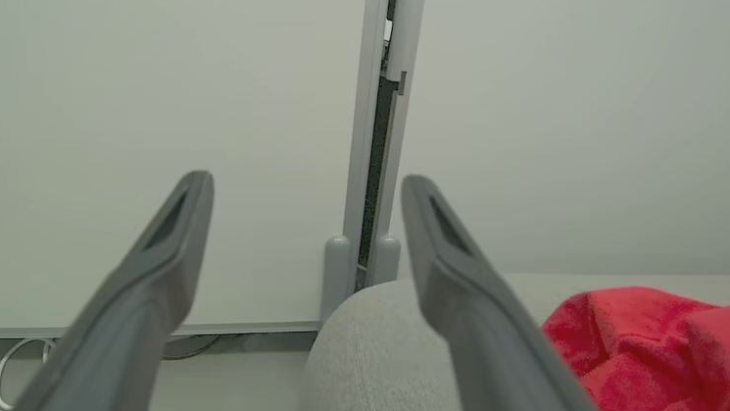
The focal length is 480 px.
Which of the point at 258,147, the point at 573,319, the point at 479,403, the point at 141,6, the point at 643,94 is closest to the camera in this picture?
the point at 479,403

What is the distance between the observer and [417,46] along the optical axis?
0.645 meters

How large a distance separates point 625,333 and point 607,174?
1.978 feet

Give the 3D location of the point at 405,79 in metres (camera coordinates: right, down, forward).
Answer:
(0.054, -0.174, 0.665)

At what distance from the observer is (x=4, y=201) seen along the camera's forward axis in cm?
61.1

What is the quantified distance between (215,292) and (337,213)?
0.232 meters

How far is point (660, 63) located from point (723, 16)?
10.7cm

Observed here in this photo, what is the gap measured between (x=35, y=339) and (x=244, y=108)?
56.5cm

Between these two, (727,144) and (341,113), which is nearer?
(341,113)

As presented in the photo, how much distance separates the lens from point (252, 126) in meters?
0.645

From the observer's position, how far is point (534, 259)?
0.852m

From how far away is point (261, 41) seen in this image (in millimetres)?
598

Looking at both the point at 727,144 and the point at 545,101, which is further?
the point at 727,144

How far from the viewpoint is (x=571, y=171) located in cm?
78.2

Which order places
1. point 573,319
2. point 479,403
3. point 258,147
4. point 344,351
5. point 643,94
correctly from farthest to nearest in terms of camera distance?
point 643,94
point 258,147
point 344,351
point 573,319
point 479,403

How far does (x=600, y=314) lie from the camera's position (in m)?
0.278

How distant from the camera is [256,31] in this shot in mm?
591

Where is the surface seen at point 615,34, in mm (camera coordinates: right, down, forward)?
(350, -240, 689)

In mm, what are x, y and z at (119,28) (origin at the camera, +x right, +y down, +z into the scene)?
(-307, -219, 551)

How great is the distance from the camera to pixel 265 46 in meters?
0.602

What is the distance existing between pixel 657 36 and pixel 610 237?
0.334 metres

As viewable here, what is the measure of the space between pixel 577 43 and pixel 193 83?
0.533 metres
